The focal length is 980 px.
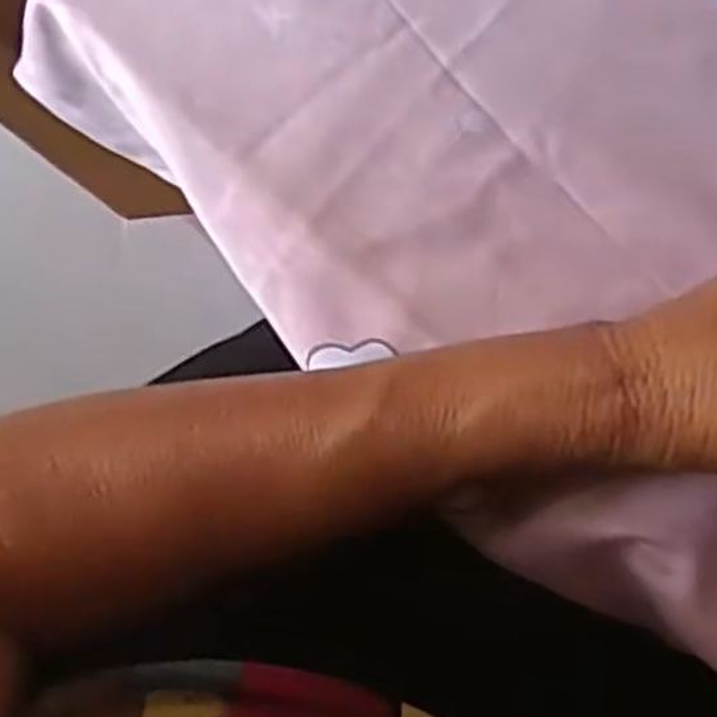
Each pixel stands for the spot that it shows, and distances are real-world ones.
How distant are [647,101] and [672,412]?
0.402ft

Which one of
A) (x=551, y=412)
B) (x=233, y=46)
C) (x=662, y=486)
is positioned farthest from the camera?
(x=233, y=46)

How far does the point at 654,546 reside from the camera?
29.7 centimetres

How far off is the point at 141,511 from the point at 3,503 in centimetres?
3.4

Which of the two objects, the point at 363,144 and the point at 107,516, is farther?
the point at 363,144

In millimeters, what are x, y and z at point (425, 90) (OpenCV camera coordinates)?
(22, -89, 321)

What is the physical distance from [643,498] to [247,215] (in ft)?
0.504

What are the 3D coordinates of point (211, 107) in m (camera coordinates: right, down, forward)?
(-0.049, -0.084, 0.324)

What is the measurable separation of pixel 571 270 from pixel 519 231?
0.020 meters

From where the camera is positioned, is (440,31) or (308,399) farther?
(440,31)

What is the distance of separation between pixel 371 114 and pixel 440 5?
4.5 cm

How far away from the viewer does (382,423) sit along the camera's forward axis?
0.254 meters

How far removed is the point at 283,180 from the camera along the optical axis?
1.044 ft

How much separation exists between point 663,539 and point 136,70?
0.226m

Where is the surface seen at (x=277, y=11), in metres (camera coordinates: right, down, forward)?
(-0.027, -0.119, 0.330)

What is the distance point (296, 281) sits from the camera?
319 mm

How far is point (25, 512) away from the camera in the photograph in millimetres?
254

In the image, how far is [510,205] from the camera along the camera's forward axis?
0.313 metres

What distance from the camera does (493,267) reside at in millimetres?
310

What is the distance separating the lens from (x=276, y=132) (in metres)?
0.322

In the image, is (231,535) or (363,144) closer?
(231,535)

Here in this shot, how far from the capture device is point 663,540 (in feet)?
0.971

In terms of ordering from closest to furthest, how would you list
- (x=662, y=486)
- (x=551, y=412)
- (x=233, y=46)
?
(x=551, y=412) < (x=662, y=486) < (x=233, y=46)
